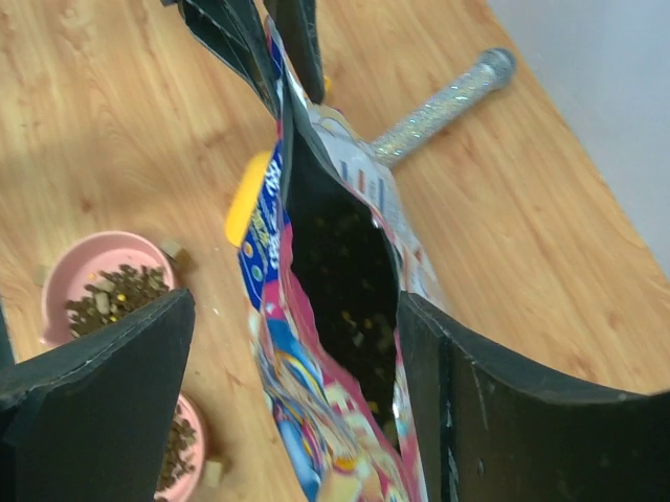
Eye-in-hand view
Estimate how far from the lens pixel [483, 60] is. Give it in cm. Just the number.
55.9
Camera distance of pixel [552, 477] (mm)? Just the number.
60
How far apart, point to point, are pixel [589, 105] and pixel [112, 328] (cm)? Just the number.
60.1
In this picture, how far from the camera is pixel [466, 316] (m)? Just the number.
0.507
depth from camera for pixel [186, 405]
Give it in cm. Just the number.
40.7
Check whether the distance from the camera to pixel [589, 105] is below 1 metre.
yep
